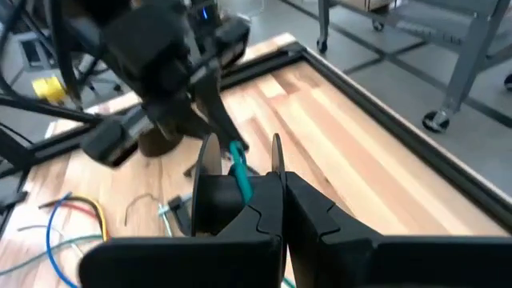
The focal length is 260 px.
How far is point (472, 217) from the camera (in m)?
0.33
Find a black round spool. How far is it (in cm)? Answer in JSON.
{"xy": [218, 201], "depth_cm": 10.8}
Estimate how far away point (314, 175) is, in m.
0.42
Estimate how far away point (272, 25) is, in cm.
294.0
